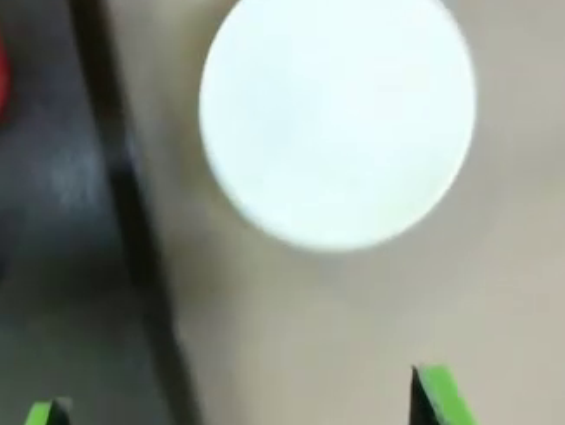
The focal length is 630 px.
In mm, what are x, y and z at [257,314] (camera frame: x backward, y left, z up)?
(-302, 11, -50)

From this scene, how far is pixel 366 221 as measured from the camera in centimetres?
25.6

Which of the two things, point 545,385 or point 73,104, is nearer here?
point 73,104

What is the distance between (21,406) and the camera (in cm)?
26.9

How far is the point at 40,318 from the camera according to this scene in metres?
0.268

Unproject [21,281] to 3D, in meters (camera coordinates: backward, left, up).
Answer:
(-0.264, 0.116, -0.033)

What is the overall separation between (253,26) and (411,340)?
189 mm

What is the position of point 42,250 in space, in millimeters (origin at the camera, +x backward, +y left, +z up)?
(-265, 106, -18)

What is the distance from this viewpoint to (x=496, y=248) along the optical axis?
0.339m

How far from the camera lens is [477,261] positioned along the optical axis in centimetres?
33.7

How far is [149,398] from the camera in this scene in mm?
288

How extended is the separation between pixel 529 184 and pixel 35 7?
0.273 metres

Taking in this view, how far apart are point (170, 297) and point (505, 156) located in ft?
0.630

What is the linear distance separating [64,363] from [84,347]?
12 mm

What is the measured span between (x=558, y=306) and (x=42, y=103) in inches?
12.24

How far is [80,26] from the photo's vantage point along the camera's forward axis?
0.830 feet

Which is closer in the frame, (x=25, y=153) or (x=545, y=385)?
(x=25, y=153)

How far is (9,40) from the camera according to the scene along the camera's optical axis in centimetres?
24.8

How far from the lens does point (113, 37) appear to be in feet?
0.847

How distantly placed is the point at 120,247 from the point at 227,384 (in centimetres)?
8.8
